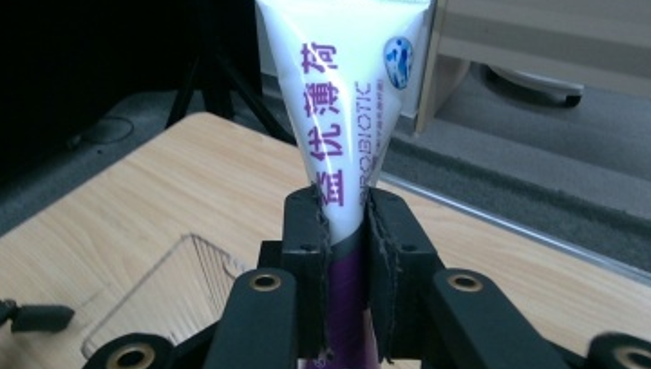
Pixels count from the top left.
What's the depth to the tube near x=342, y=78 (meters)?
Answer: Approximately 0.09 meters.
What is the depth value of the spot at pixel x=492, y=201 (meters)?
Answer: It's 1.31 meters away.
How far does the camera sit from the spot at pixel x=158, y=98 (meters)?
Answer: Around 1.82 meters.
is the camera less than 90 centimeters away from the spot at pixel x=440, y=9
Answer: nope
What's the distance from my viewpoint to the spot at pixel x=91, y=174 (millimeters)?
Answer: Roughly 1434 millimeters.
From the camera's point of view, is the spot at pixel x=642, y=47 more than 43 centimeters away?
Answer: yep
